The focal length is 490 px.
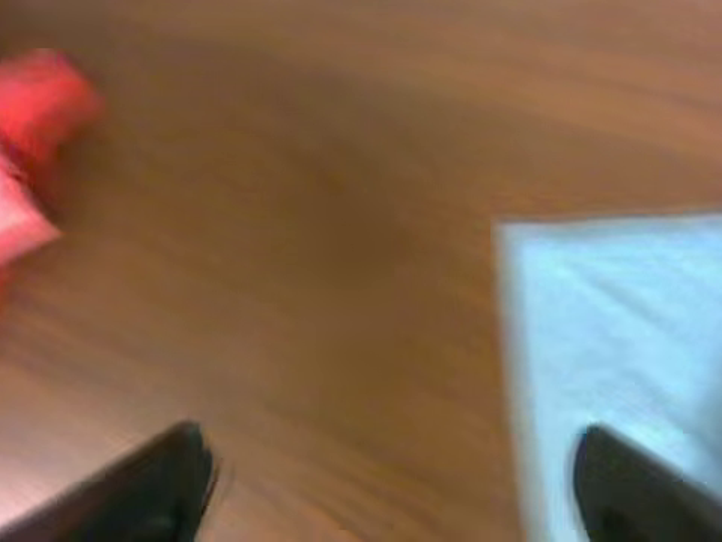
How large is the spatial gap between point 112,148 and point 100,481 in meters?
0.372

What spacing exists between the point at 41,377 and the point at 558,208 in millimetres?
342

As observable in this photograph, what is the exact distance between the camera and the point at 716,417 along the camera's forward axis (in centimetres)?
22.7

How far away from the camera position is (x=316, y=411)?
0.274 metres

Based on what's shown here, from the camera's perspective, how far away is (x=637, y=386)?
24.0 centimetres

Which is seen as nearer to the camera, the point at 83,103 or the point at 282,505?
the point at 282,505

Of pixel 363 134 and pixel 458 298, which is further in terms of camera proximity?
pixel 363 134

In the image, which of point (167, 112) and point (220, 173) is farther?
point (167, 112)

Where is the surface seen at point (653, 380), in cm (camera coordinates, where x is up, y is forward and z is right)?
(-5.6, 23.9, 14.9)

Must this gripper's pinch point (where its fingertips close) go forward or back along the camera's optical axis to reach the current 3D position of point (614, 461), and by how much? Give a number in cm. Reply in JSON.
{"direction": "back", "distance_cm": 1.8}

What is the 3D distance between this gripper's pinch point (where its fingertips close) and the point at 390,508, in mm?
176

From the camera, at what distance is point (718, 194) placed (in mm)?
265

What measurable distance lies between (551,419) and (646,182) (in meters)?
0.150

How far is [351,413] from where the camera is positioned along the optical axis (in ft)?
0.885

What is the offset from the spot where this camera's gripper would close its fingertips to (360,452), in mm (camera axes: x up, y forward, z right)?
(-62, 166, -6)

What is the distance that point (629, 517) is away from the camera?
0.073 m

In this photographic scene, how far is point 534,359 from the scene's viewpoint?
0.257 m

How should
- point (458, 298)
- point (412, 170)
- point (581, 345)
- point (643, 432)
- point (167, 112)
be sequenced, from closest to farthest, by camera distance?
point (643, 432), point (581, 345), point (458, 298), point (412, 170), point (167, 112)

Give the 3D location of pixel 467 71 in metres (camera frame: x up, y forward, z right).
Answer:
(0.139, 0.335, 0.074)

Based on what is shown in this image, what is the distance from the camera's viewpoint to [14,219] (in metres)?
0.347

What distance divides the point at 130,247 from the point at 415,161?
20.5cm

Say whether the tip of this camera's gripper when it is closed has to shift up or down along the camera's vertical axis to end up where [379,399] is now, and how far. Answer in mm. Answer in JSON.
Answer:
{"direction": "down", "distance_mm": 36}

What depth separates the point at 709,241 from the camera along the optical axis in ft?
0.841

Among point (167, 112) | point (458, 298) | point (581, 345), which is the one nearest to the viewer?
point (581, 345)

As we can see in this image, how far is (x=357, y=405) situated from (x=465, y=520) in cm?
7.9

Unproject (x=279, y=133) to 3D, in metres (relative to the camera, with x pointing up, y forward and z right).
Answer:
(0.098, 0.352, -0.058)

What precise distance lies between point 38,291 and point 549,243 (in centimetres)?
34.2
